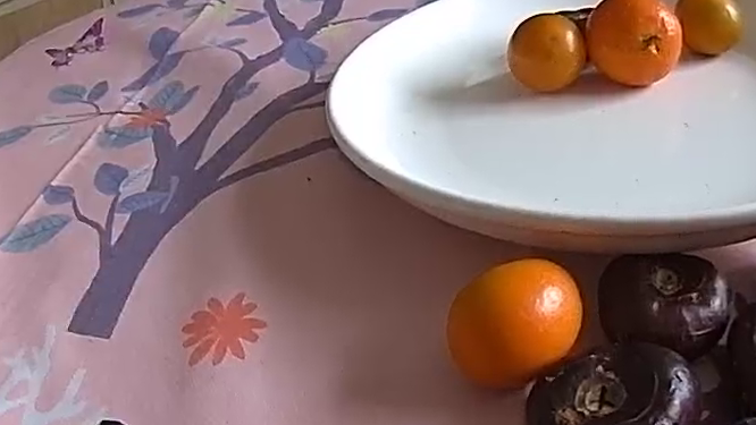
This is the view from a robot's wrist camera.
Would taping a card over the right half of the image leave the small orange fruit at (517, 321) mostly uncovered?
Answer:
no
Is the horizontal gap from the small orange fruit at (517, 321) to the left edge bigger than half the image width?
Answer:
yes
